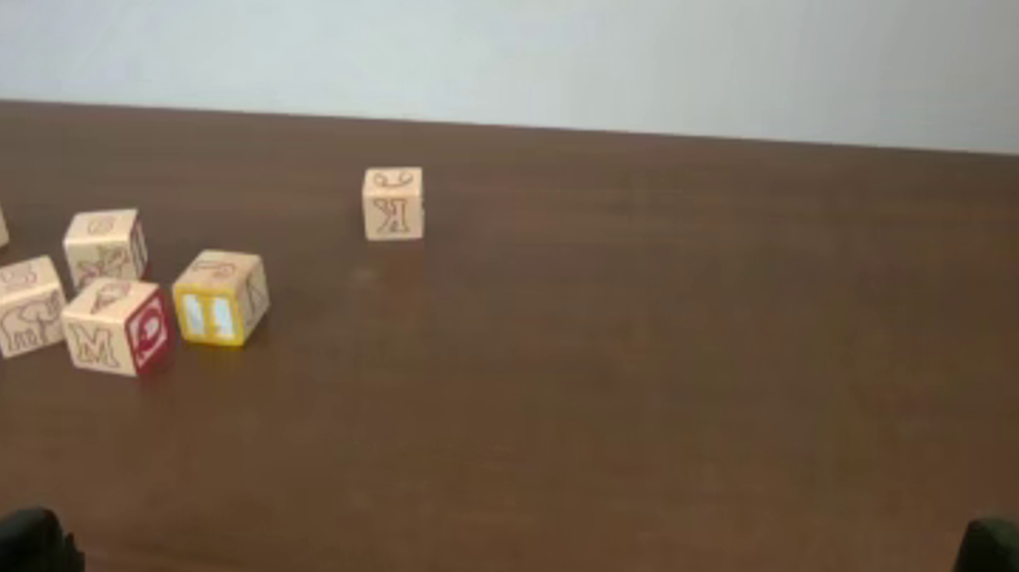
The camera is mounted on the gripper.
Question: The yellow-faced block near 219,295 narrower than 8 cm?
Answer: Yes.

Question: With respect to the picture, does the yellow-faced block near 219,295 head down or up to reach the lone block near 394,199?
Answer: Up.

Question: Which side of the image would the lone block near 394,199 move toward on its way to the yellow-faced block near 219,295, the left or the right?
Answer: Left.

